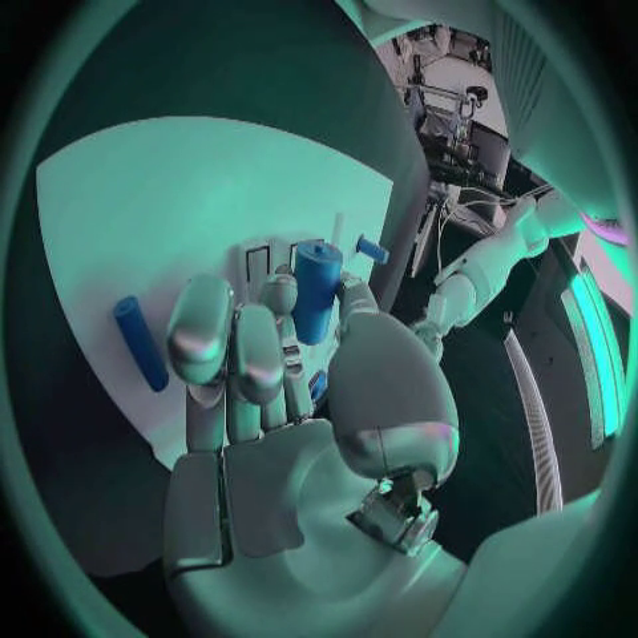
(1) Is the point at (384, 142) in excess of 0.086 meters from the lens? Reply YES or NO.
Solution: YES.
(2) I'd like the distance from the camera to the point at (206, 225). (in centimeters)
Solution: Roughly 9.0 centimeters from the viewpoint.
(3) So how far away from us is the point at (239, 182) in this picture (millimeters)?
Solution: I'd say 94 millimeters.
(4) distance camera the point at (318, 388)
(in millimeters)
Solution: Looks like 327 millimeters.
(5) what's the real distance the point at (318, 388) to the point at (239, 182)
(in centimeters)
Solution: The distance is about 29.6 centimeters.
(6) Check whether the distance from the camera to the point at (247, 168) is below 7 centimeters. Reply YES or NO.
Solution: NO.
